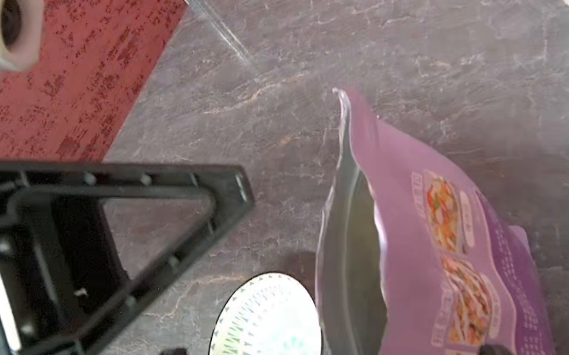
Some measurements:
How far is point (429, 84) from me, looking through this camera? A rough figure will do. 45 centimetres
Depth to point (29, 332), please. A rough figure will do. 12 centimetres
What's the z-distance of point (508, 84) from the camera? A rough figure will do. 39 centimetres
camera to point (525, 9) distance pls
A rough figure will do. 42 centimetres
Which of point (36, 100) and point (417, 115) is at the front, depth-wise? point (417, 115)
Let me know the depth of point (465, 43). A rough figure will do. 44 centimetres
